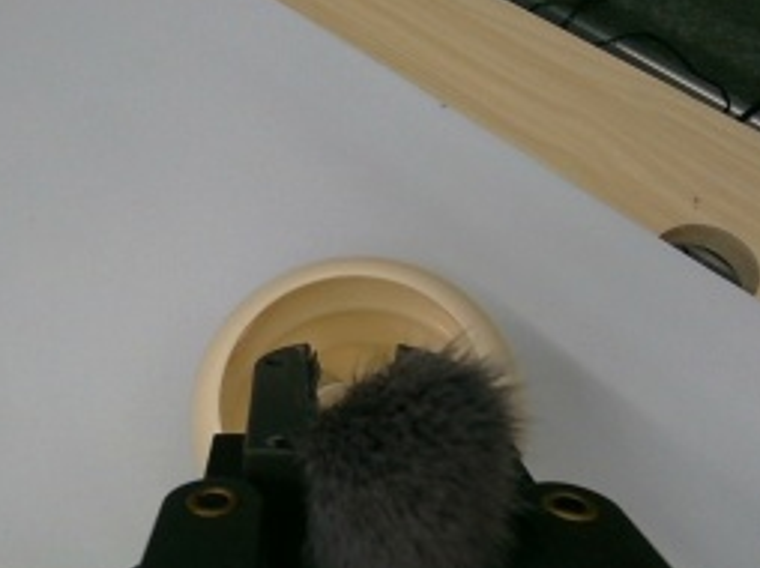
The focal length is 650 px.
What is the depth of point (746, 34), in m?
1.108
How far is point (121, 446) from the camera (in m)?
0.303
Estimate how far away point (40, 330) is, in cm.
33.5
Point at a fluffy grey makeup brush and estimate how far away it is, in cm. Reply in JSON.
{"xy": [408, 446], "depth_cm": 7.2}
